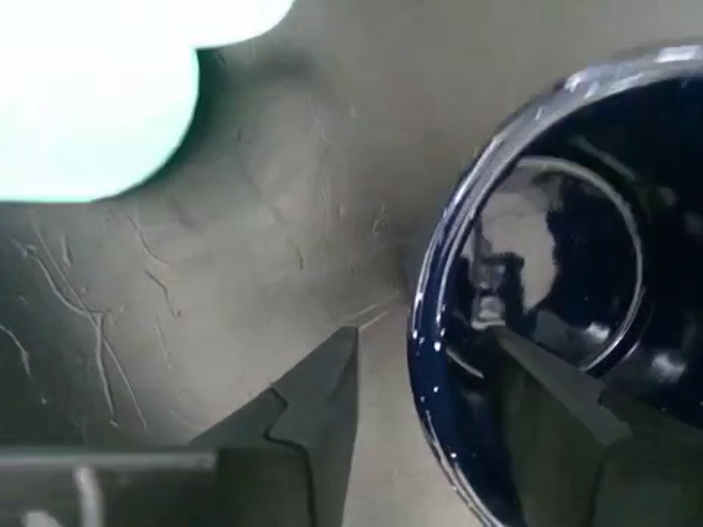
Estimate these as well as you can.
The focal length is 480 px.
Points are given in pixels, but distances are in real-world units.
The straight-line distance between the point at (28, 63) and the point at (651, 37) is 21.5 centimetres.
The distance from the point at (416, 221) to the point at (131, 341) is 11.3 centimetres.
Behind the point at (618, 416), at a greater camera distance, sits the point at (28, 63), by 9.9 centimetres.
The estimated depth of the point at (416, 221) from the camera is 17.2 centimetres.
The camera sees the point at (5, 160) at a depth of 16.4 centimetres.
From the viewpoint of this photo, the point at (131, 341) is 17.8 centimetres away.
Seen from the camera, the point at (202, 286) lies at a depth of 17.6 centimetres.
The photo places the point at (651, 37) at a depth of 16.5 centimetres.
